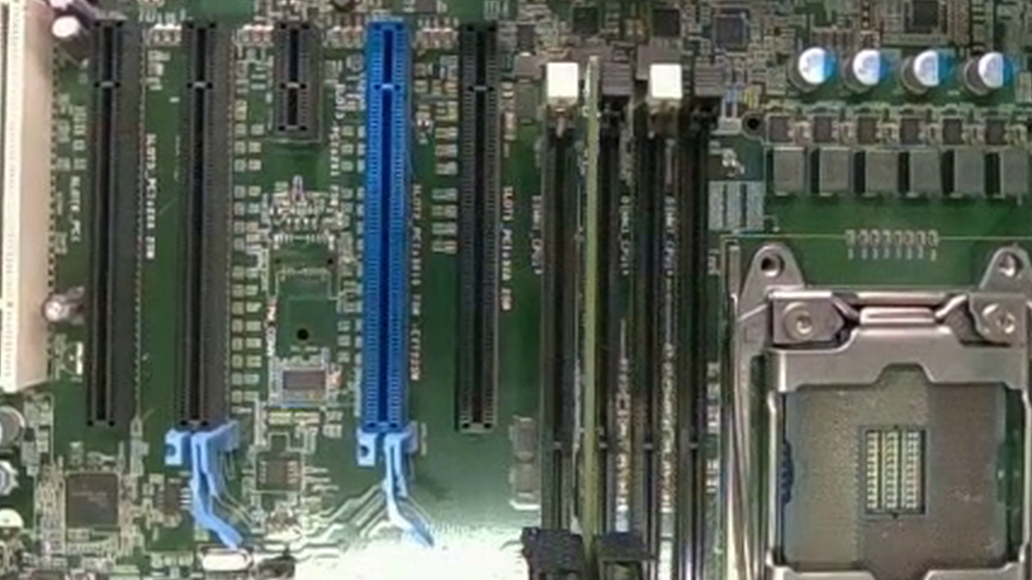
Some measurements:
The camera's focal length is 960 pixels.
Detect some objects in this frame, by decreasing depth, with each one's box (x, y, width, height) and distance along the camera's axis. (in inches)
1. black PCIe slot: [539, 126, 41, 401]; 8.6 in
2. black PCIe slot: [454, 22, 46, 411]; 8.5 in
3. cylindrical capacitor: [843, 48, 42, 44]; 8.5 in
4. cylindrical capacitor: [962, 51, 51, 46]; 8.5 in
5. cylindrical capacitor: [901, 51, 49, 43]; 8.4 in
6. black PCIe slot: [176, 22, 56, 403]; 8.4 in
7. black PCIe slot: [85, 17, 58, 411]; 8.3 in

